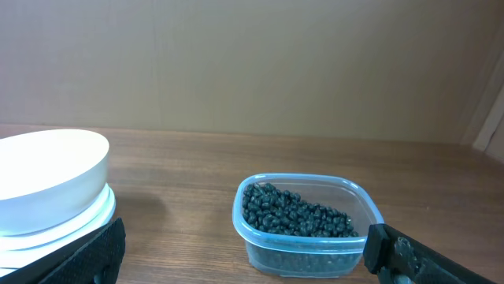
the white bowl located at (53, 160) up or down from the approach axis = down
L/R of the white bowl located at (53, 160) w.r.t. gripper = left
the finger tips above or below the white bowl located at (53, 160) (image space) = below
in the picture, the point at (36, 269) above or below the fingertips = below
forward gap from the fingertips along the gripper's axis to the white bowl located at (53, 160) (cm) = 25.5
